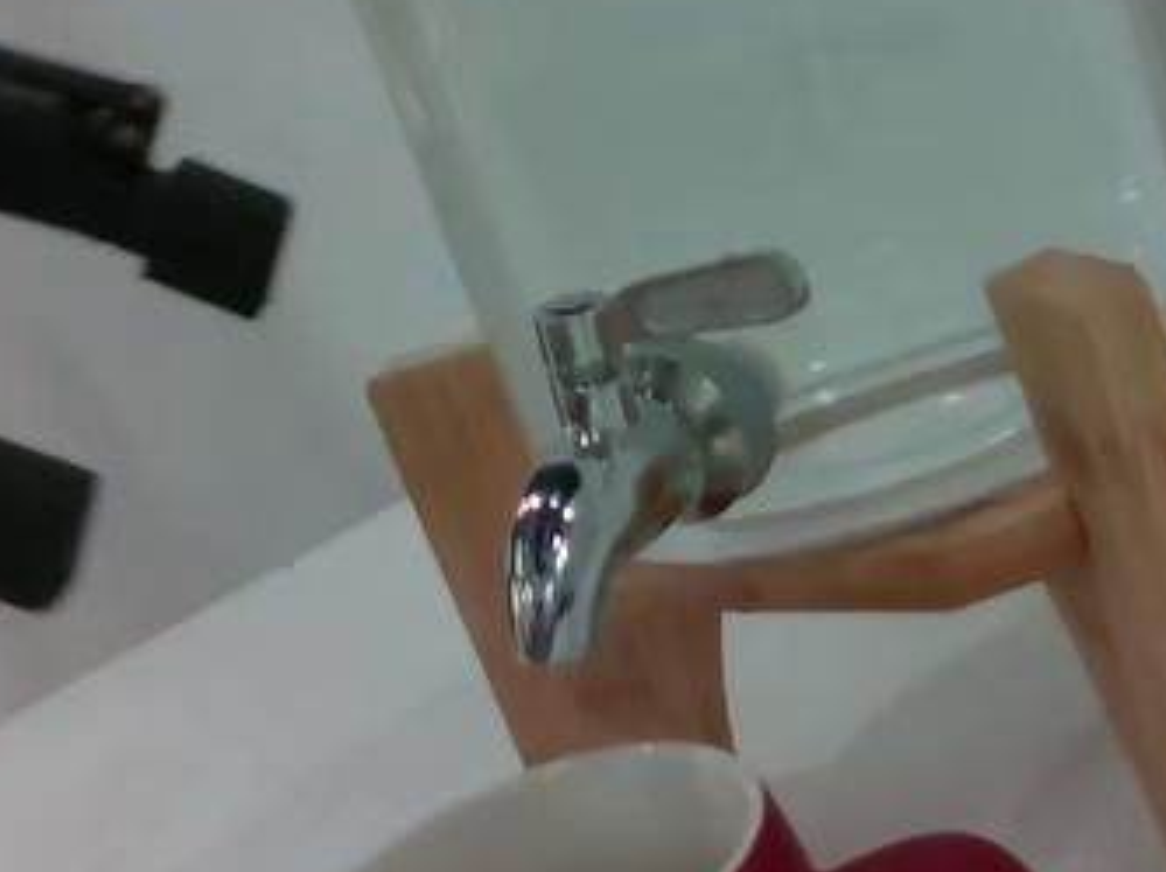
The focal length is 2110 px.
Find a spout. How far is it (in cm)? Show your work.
Position in the image: (597, 506)
Edges: (511, 631), (670, 413)
Span in pixels = sqrt((670 - 511)^2 + (631 - 413)^2) = 270 px
True span: about 4.6 cm
Depth = focal length * true span / span in pixels = 2110 * 4.6 / 270 = 35.9 cm
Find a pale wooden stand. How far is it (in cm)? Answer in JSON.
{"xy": [1136, 530], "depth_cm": 34.9}
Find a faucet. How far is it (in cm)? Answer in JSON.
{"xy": [660, 407], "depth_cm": 36.3}
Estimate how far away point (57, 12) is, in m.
0.94
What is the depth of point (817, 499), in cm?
39.2
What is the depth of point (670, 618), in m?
0.45
